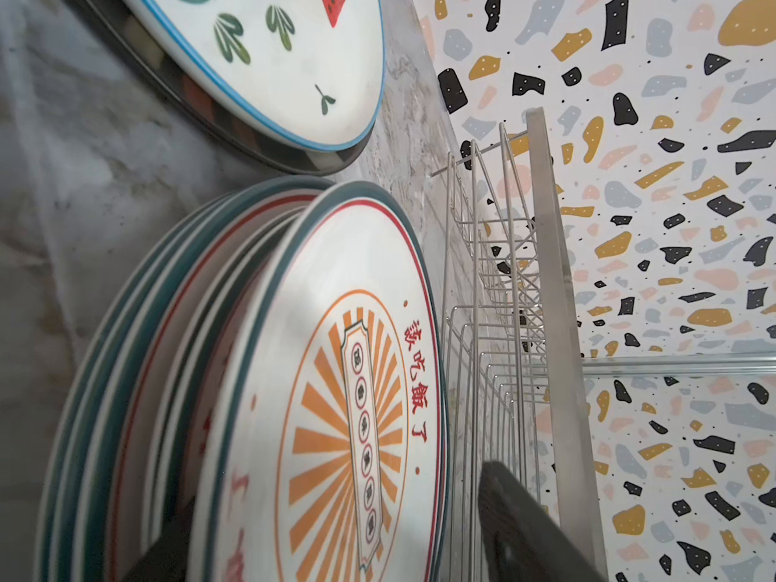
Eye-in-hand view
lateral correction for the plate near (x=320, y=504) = left
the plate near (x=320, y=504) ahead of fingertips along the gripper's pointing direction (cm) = 2.1
